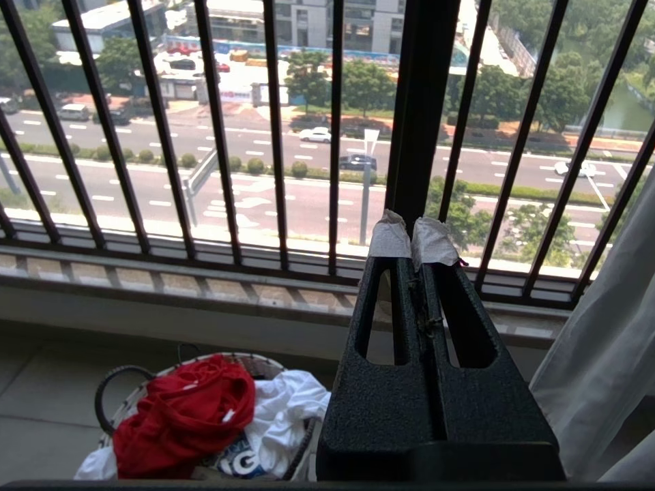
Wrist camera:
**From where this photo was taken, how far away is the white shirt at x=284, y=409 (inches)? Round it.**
approximately 33 inches

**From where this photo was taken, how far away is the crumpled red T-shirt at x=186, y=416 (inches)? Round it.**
approximately 30 inches

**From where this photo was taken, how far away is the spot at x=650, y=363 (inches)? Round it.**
approximately 20 inches

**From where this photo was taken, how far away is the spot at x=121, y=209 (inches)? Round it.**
approximately 48 inches

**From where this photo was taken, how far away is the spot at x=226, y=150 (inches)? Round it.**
approximately 40 inches

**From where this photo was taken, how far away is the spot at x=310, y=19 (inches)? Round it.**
approximately 32 inches

